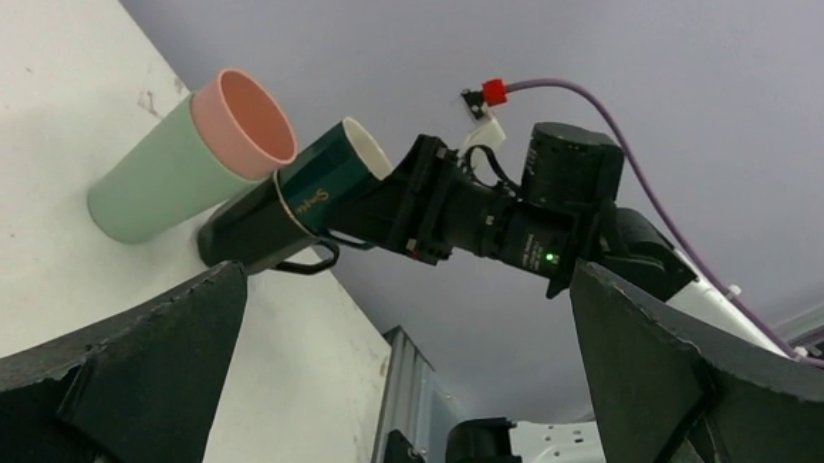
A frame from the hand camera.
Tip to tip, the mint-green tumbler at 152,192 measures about 0.18 m.
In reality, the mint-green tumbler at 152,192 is 0.08 m wide.
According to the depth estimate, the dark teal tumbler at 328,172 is 0.49 m from the camera.
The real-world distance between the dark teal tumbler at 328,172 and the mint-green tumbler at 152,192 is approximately 0.14 m.
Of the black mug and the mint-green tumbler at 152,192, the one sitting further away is the black mug.
